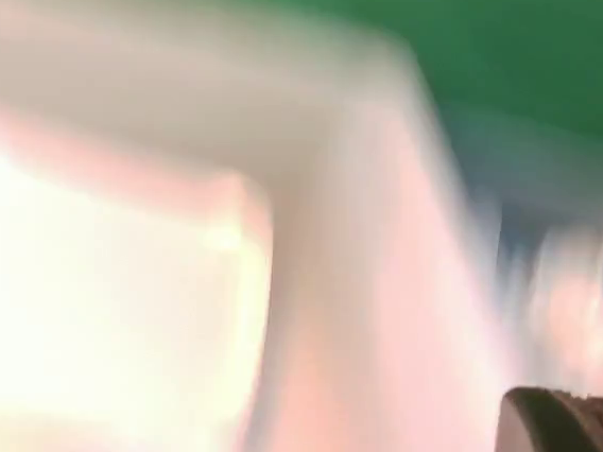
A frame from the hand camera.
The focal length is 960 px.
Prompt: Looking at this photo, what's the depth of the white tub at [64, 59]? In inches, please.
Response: Approx. 22.8 inches

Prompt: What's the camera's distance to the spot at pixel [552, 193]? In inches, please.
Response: Approx. 28.0 inches

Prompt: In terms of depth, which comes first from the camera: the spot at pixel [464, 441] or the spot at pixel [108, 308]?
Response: The spot at pixel [464, 441]

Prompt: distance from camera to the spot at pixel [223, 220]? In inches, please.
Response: Approx. 24.9 inches

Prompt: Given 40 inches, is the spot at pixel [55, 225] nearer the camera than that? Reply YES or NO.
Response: YES

